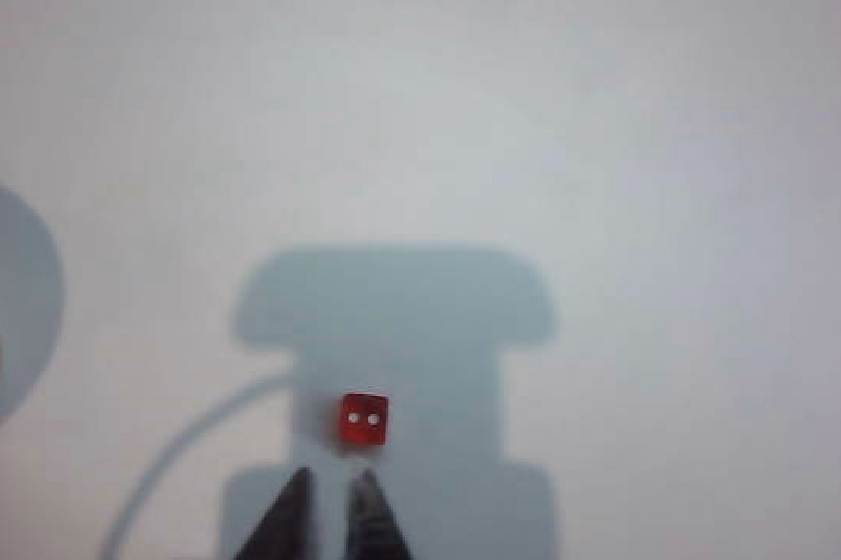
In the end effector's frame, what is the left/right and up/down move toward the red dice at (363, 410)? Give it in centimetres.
left by 0.2 cm and down by 6.1 cm
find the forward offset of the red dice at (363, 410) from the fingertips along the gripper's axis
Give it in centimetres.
6.4 cm
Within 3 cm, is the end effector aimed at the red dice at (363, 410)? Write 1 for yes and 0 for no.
0
